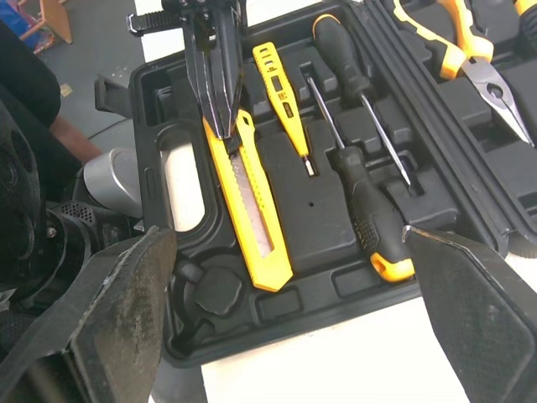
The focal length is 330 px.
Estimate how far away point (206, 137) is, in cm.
23.0
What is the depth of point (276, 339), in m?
0.173
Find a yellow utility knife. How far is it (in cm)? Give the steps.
Position in the image: (241, 174)
Opposite edges: (228, 208), (271, 196)
Span in the image = sqrt((271 - 228)^2 + (208 - 196)^2) = 45 px
Real span ≈ 2.7 cm
Distance = focal length * real span / span in the image = 330 * 2.7 / 45 = 19.8 cm
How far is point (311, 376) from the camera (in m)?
0.175
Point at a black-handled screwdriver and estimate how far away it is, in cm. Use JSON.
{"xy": [377, 222], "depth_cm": 18.1}
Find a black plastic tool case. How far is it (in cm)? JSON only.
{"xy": [474, 172], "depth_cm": 18.3}
